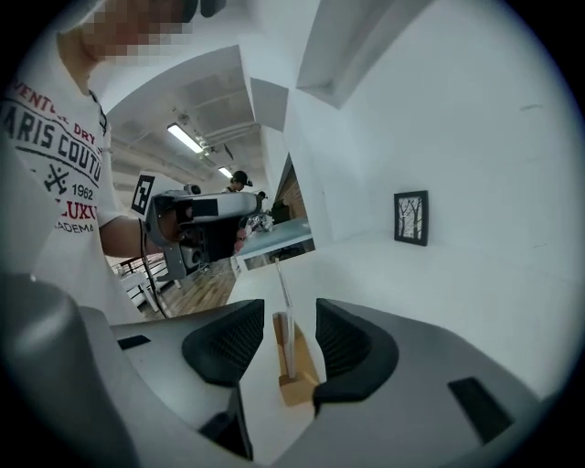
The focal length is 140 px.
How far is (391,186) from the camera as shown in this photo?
0.394 meters

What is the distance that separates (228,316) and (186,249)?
0.144 m

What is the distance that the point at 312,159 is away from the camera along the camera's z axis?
523 mm

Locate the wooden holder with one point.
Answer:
[297, 380]

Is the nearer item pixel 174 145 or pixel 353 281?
pixel 353 281

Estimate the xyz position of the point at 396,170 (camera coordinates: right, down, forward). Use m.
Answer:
(0.332, -0.191, 0.354)

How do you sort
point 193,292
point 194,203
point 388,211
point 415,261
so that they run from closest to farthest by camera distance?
point 194,203
point 415,261
point 388,211
point 193,292

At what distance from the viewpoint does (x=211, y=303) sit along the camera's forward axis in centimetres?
175.7

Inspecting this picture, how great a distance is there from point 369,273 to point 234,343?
12.76 inches

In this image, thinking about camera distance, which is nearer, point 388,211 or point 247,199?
point 247,199

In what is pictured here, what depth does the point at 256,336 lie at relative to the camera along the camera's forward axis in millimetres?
88

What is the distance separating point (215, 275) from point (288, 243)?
2628 millimetres

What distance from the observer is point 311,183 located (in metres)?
0.635

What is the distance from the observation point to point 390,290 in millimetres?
225

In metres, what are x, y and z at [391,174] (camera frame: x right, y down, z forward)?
(0.330, -0.187, 0.376)

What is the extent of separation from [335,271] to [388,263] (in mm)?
140

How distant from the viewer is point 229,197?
151mm

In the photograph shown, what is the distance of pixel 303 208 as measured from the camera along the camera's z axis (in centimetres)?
184.0
